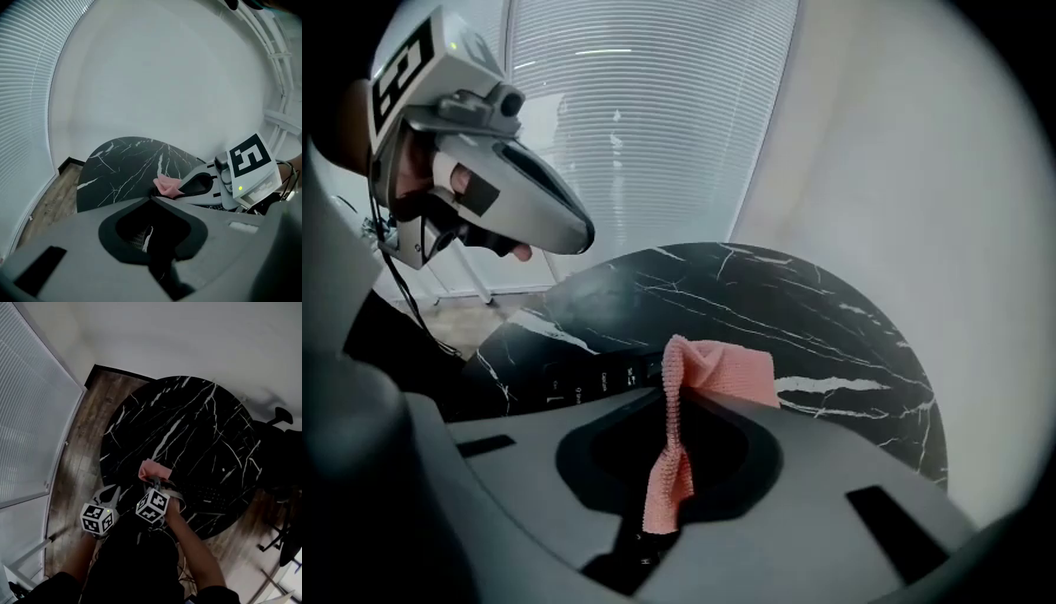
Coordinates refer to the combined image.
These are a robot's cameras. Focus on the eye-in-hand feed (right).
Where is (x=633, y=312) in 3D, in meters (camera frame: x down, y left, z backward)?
(0.013, 0.049, -0.187)

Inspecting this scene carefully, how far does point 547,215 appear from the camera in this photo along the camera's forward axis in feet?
0.252

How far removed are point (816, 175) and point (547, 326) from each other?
3.854 feet

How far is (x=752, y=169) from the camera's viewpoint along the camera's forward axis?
725 mm

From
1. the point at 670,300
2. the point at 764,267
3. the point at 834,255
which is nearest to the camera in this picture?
the point at 670,300

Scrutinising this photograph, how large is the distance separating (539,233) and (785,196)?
1.116 m

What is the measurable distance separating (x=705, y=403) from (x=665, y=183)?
0.879m

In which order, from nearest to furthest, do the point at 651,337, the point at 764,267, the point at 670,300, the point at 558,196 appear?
the point at 558,196, the point at 651,337, the point at 670,300, the point at 764,267

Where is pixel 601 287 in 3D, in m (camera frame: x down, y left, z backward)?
(-0.015, 0.093, -0.204)

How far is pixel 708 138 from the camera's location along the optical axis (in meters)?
0.608

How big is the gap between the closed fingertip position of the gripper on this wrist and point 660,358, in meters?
0.030

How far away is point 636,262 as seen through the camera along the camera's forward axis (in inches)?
9.48

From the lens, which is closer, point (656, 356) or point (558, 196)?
point (558, 196)

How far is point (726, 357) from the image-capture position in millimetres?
130

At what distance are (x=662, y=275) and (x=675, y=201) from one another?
0.733 metres

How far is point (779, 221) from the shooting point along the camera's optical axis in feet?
3.047

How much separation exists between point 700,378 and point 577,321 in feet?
0.445

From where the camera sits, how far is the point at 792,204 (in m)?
0.838

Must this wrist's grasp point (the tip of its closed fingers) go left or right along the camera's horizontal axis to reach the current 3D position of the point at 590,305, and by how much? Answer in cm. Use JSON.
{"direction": "left", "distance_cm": 9.0}

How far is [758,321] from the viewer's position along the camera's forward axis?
0.201 m

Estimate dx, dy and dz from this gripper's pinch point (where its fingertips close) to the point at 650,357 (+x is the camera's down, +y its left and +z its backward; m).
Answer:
(-0.008, 0.015, -0.027)

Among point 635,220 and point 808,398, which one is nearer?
point 808,398

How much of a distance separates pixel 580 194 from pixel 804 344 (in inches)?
37.09

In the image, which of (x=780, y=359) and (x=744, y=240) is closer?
(x=780, y=359)

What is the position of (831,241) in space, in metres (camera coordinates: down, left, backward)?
(-0.274, -0.716, -0.661)

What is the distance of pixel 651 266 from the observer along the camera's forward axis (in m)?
0.239

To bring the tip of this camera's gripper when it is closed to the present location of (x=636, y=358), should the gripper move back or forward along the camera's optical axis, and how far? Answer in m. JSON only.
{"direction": "forward", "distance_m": 0.024}
